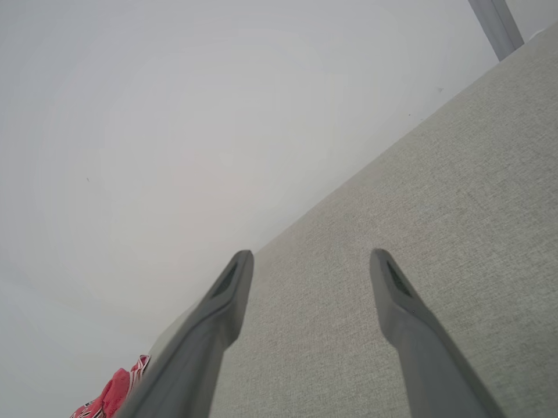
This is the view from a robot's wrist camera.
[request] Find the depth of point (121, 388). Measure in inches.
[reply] 21.0
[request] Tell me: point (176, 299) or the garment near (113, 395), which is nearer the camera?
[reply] garment near (113, 395)
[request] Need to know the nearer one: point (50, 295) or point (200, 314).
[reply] point (200, 314)
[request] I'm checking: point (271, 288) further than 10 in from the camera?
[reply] yep
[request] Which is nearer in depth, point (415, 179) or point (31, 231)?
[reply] point (415, 179)
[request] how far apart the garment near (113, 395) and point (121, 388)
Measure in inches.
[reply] 0.6
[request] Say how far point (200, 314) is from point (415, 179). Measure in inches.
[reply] 10.9
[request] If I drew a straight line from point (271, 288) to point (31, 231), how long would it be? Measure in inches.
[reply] 29.5
